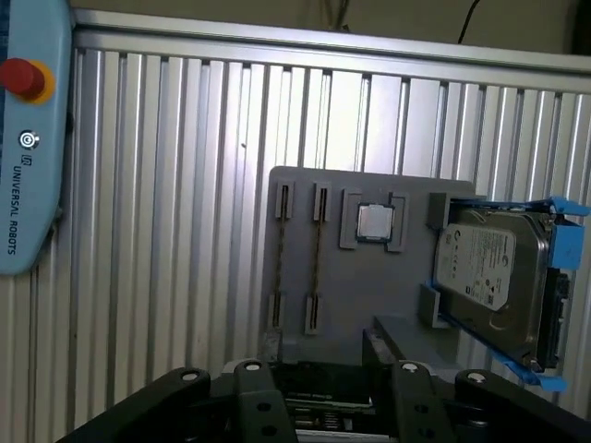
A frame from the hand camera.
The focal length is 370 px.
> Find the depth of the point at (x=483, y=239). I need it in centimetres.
About 28 cm from the camera.
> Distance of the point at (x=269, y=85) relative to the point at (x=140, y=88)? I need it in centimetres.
Approximately 13 cm.
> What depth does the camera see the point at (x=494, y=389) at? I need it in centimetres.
10 cm from the camera.
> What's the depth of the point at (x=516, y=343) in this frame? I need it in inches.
9 in from the camera.
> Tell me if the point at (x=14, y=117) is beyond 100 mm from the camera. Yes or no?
Yes
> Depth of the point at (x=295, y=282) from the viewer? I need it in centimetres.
I'd estimate 36 cm.
